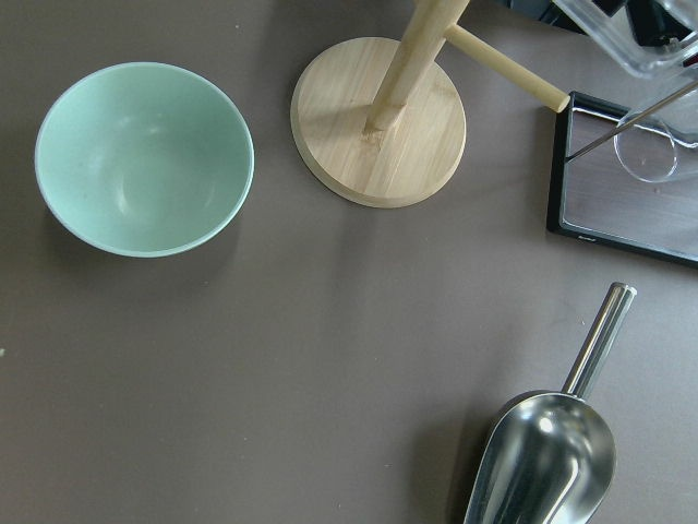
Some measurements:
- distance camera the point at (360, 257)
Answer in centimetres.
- 40.2cm.
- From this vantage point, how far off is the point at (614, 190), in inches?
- 18.0in.
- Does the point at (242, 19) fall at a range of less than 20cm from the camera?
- No.
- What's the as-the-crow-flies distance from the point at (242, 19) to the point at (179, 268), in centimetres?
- 21.8cm.
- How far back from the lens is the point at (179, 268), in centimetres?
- 37.2cm.
